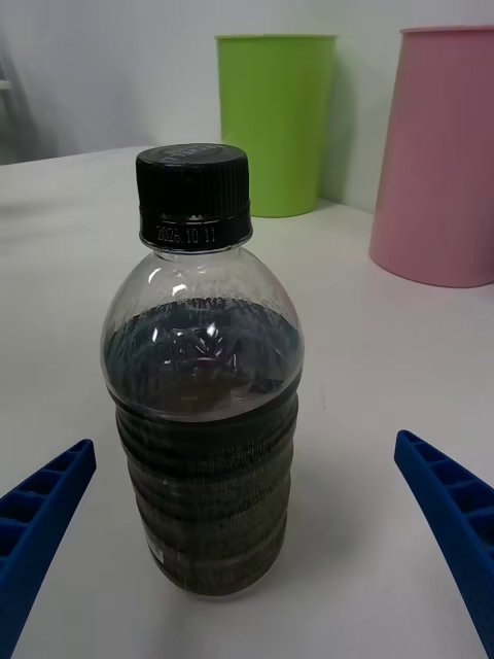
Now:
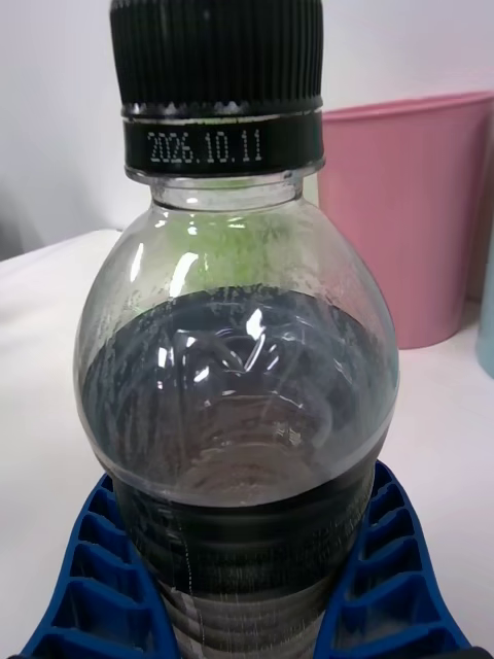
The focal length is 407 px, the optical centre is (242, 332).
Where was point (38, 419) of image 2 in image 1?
[86, 294]
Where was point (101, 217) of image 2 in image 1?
[146, 134]
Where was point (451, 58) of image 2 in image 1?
out of view
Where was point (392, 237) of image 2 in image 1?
[456, 169]
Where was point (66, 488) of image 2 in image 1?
hidden
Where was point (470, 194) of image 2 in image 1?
out of view
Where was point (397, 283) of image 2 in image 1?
[450, 219]
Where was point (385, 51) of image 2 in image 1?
out of view
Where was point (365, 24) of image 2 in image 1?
out of view
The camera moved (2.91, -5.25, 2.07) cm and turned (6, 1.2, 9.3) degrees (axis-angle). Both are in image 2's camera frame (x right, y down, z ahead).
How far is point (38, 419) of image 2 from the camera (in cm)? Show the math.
Same point in image 1: (86, 294)
Lens distortion: small
With the camera's turn undone = (86, 294) rotated by (-6, -1.2, -9.3) degrees = (76, 363)
Shift in y = 363 - 419 = -56 px
Pixels from centre = 363 - 332 = 31 px
Depth = (focal length * move down - pixels from centre * move ahead) / shift = (407 * (-5.25) - 31 * 2.07) / (-56) = (-2136.75 - 64.17) / (-56) = -2200.92 / (-56) = 39.3 cm
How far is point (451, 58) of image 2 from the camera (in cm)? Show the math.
Same point in image 1: out of view, so can't triangulate
Depth ~ 39.6 cm
